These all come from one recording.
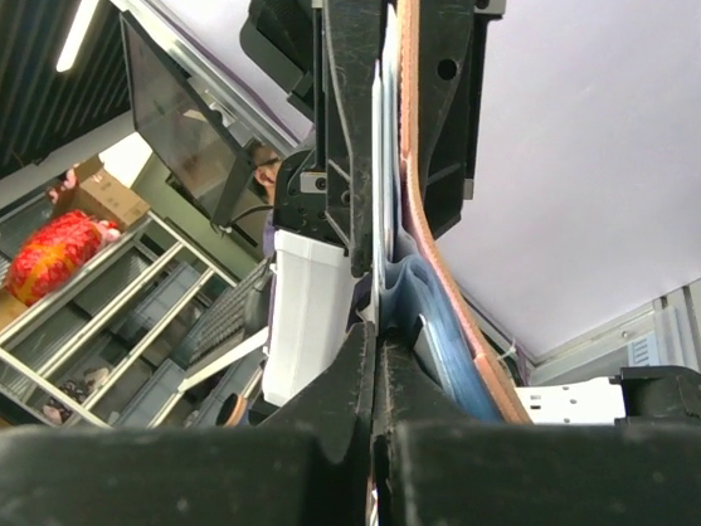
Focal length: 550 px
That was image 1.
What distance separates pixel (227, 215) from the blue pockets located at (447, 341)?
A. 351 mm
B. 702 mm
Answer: B.
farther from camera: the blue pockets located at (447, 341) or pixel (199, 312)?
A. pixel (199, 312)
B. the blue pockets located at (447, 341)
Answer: A.
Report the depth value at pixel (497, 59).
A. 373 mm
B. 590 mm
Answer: B.
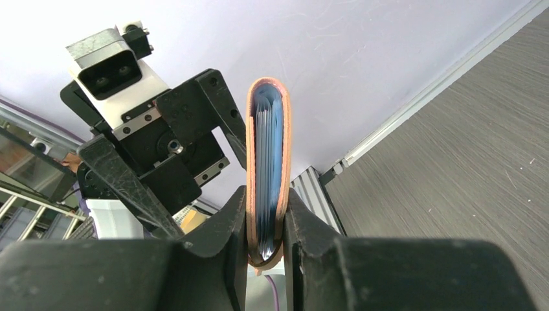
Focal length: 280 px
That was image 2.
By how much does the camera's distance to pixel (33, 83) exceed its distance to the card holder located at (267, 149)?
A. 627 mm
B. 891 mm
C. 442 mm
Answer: C.
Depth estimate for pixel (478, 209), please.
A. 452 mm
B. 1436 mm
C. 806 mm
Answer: A.
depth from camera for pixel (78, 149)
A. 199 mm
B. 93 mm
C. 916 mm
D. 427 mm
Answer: A.
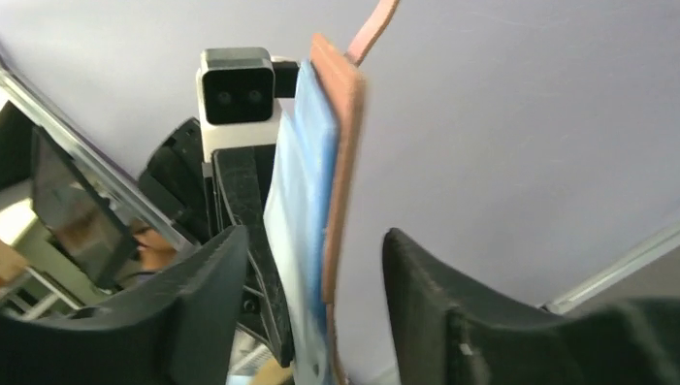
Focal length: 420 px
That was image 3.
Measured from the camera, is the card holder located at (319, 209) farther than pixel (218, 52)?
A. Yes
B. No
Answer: B.
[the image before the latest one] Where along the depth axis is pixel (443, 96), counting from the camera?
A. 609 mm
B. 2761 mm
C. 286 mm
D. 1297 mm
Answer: A.
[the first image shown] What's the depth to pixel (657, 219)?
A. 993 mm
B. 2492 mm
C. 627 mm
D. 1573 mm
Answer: C.
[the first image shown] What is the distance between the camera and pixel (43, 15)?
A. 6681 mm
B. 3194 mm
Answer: B.
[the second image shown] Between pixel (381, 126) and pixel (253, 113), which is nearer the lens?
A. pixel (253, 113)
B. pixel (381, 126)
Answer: A.
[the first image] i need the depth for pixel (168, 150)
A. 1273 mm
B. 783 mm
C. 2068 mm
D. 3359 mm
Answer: B.
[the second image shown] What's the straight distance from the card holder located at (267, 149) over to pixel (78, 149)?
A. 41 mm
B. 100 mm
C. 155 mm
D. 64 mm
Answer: C.
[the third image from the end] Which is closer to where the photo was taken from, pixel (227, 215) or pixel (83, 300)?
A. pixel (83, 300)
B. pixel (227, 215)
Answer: B.
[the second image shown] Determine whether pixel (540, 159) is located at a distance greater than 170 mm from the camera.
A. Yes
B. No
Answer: A.
